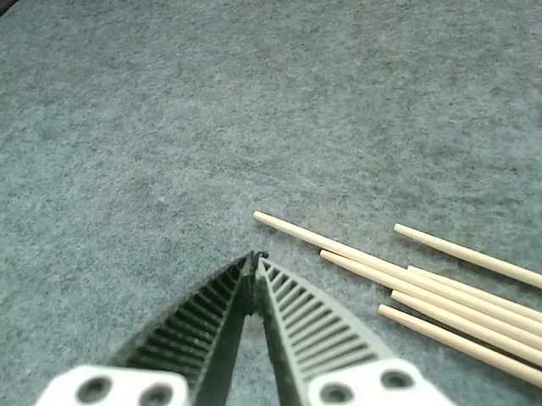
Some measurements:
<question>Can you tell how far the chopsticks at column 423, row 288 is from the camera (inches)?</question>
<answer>Estimated at 7.2 in.</answer>
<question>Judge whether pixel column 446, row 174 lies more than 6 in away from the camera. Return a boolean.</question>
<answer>True</answer>
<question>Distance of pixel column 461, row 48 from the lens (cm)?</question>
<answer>Pixel column 461, row 48 sits about 26.4 cm away.</answer>
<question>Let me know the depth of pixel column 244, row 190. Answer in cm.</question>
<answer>Somewhere near 22.4 cm.</answer>
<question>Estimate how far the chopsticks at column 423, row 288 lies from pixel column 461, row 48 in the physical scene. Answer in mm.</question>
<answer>I'd say 177 mm.</answer>
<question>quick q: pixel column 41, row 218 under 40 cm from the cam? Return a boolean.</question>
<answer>True</answer>
